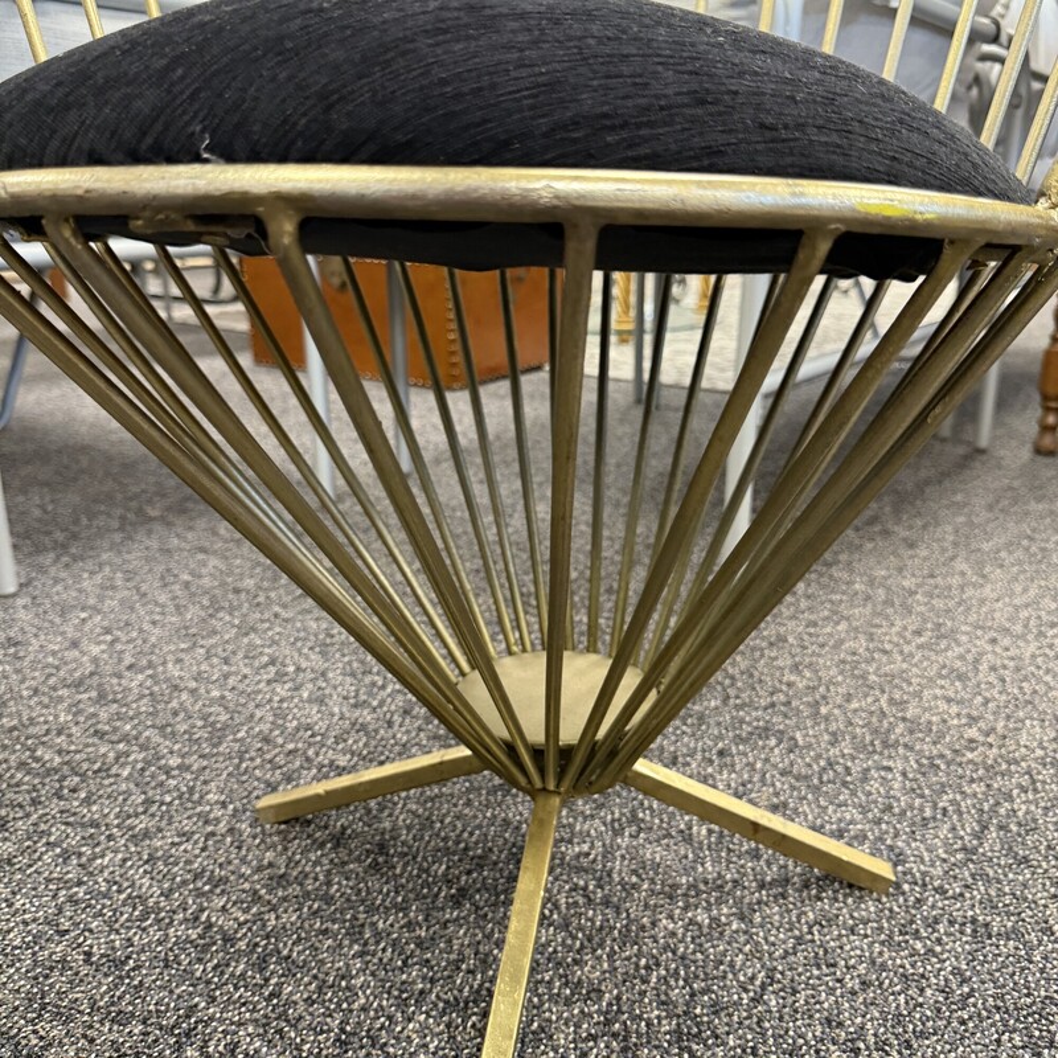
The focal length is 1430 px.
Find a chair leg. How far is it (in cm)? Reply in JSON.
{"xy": [762, 827], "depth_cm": 97.3}
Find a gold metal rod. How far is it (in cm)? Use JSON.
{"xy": [393, 470], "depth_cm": 68.6}
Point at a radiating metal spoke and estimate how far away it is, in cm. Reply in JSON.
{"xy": [705, 480], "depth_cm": 68.6}
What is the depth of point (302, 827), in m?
1.04
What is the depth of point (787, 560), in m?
0.77
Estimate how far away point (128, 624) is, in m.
1.39
